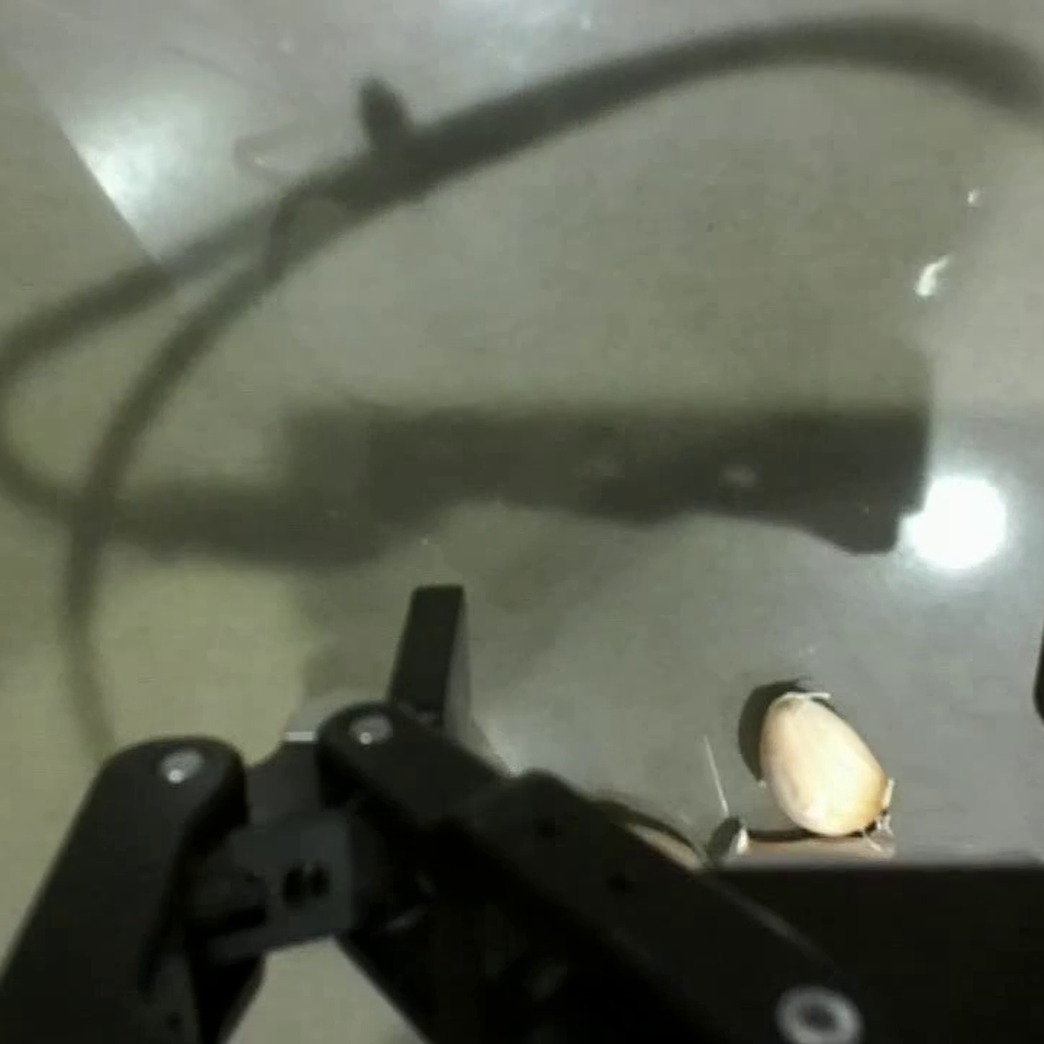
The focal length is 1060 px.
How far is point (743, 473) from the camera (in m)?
0.195
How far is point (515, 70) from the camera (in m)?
0.175
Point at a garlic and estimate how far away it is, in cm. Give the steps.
Location: (822, 773)
Opposite edges: (772, 704), (862, 830)
Apparent size = √((862 - 772)² + (830 - 704)²) = 155 px
Real size ≈ 3.0 cm
Depth = focal length × real size / apparent size = 1060 × 3.0 / 155 = 20.5 cm
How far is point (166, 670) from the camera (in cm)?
20.4
